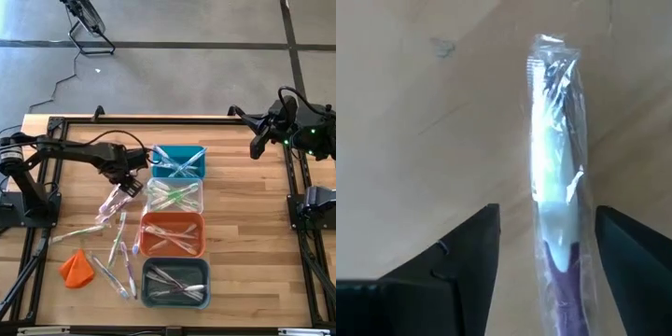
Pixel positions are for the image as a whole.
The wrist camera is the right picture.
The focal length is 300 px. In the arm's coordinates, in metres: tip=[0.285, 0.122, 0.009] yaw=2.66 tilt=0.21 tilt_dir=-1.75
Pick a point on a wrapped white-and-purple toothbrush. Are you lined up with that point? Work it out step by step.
Wrapped white-and-purple toothbrush: pixel (553, 186)
Spot straight below the gripper: (547, 223)
Error right in the image ≈ 0.002 m
Error up in the image ≈ 0.016 m
Image right, in the arm's axes = (cos(yaw), sin(yaw)) = (cos(2.66), sin(2.66)) = (-0.886, 0.463)
Image up, in the arm's axes = (-sin(yaw), cos(yaw)) = (-0.463, -0.886)
Move = error right × image right + error up × image up = 0.002 × (-0.886, 0.463) + 0.016 × (-0.463, -0.886) = (-0.009, -0.013) m
Target = tip + move = (0.285, 0.122) + (-0.009, -0.013) = (0.276, 0.109) m
Distance to move = √((-0.009)² + (-0.013)²) = 0.016 m
Lined up (within 0.02 m)? 0.016 < 0.02, so yes
